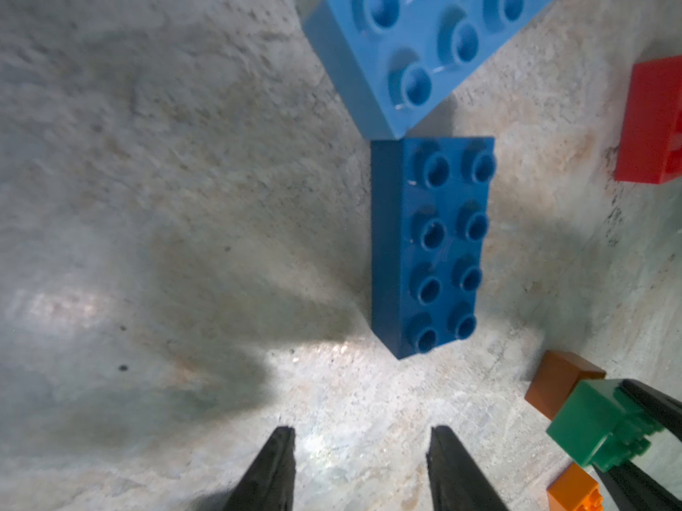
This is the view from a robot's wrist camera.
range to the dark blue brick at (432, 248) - 0.086 meters
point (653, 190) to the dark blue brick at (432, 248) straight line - 0.174 meters
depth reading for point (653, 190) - 0.164 meters
